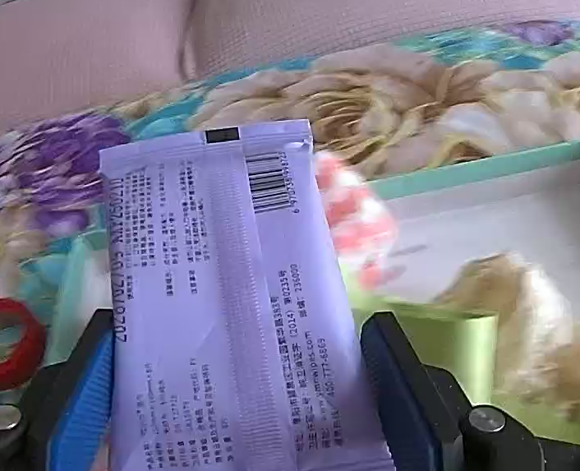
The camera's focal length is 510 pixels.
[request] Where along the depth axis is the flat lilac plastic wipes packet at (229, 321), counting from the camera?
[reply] 0.112 metres
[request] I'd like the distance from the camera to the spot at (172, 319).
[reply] 0.111 metres
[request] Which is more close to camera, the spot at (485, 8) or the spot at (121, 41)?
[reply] the spot at (485, 8)
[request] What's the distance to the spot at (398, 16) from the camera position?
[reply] 0.440 metres
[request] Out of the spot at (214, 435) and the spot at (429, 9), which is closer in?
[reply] the spot at (214, 435)
